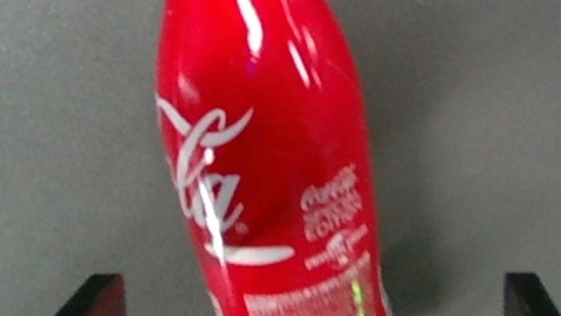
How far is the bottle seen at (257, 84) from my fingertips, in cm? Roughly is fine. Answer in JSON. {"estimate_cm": 6}
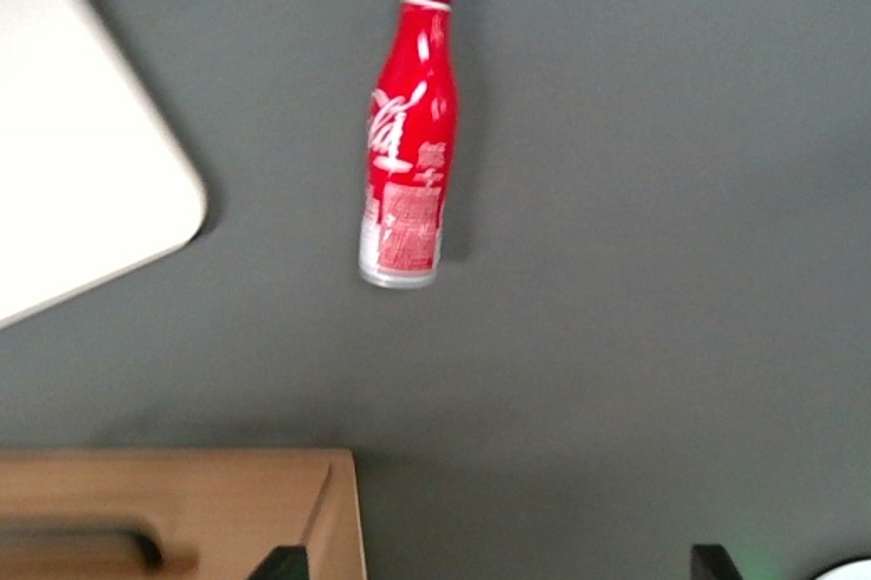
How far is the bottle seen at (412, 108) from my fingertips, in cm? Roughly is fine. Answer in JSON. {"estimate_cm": 27}
